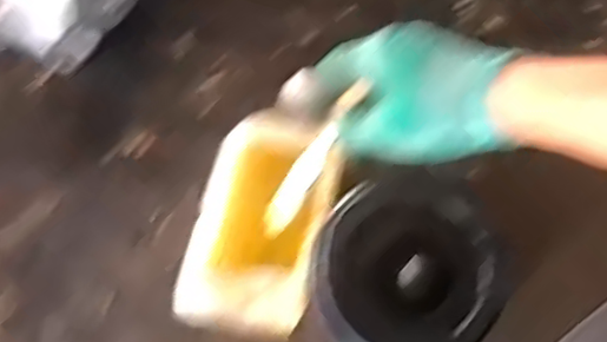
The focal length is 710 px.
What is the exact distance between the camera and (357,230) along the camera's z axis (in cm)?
46.0

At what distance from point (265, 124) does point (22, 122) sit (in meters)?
0.237

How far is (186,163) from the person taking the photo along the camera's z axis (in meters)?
0.658

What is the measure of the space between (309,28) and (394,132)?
285 millimetres

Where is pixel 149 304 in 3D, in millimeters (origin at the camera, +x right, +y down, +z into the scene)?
(-123, 108, 635)

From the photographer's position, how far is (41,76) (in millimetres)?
702

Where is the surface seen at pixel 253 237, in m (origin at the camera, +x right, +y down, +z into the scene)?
(-0.035, 0.049, 0.561)

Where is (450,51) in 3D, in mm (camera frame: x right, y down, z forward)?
(88, -72, 418)

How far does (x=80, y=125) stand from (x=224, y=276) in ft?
0.741

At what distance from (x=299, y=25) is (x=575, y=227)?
317mm

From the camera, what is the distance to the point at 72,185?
0.673 meters

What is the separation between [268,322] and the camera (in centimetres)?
52.7

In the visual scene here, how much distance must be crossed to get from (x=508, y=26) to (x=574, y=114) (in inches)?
11.88

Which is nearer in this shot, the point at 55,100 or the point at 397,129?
the point at 397,129

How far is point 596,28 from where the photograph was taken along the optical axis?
2.139 feet

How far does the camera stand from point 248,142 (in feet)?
1.930

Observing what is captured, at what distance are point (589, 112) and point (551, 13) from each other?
32.5 cm

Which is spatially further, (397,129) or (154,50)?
(154,50)

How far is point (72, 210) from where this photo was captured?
0.668 metres

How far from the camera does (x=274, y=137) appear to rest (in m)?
0.585
